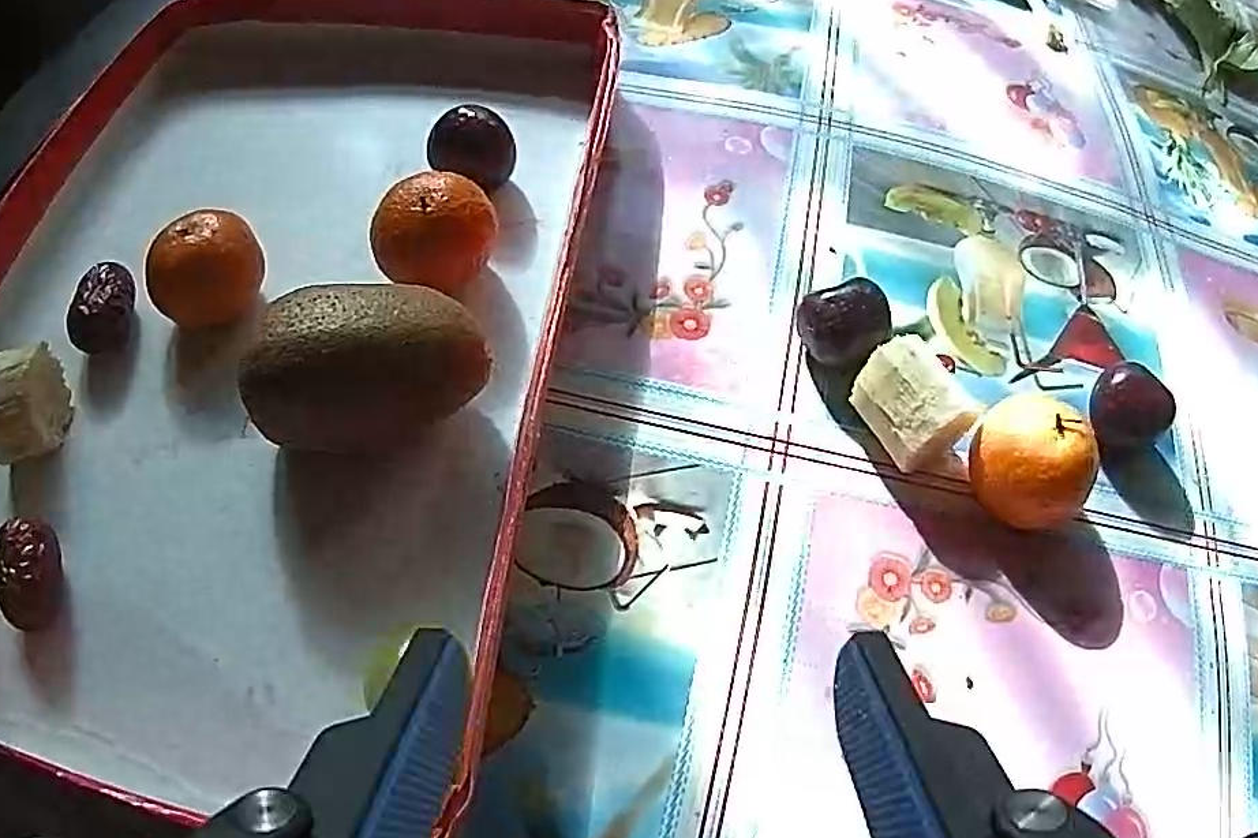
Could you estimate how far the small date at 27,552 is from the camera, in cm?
Roughly 16.6cm from the viewpoint.
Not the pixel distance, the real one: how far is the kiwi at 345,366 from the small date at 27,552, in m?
Best guess: 0.098m.
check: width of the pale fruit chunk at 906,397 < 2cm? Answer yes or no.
No.
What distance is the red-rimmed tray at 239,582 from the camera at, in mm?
Approximately 187mm.
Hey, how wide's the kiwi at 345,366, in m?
Roughly 0.039m.
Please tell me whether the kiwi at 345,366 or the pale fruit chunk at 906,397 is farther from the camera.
The pale fruit chunk lies farther out.
